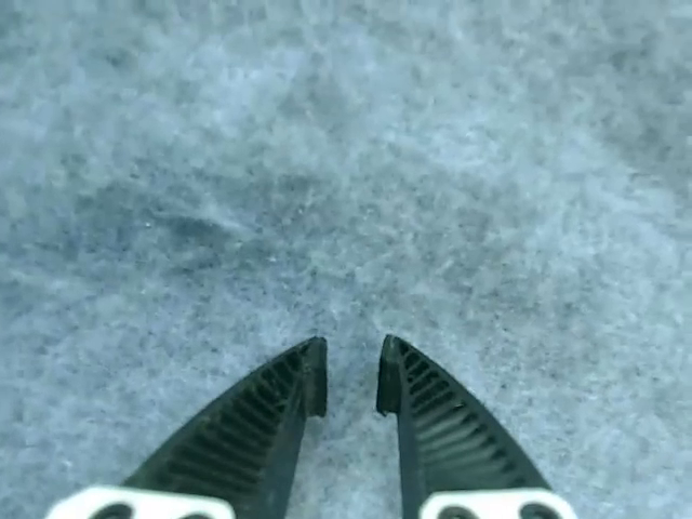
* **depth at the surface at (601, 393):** 13.7 cm.
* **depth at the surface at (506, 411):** 13.3 cm.
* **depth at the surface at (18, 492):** 11.1 cm.
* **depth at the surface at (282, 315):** 12.2 cm.
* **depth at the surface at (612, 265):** 13.6 cm.
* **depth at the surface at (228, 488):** 7.9 cm.
